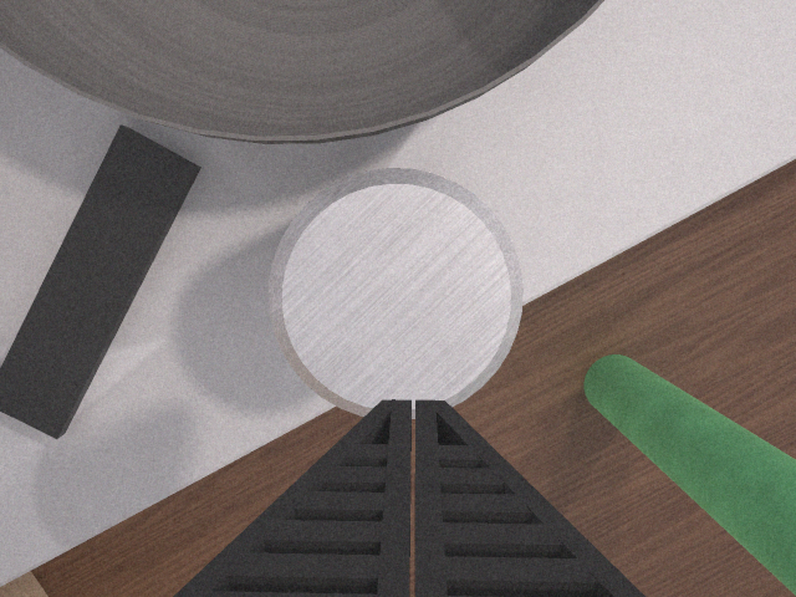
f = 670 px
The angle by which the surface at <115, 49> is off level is 51°.
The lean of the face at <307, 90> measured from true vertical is 44°.
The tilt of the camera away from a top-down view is 8°.
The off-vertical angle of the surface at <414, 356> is 90°.
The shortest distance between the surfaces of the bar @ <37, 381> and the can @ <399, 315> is 2.1in.
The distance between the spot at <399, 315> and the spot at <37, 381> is 7.7in.
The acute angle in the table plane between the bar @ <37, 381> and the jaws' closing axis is 61°.
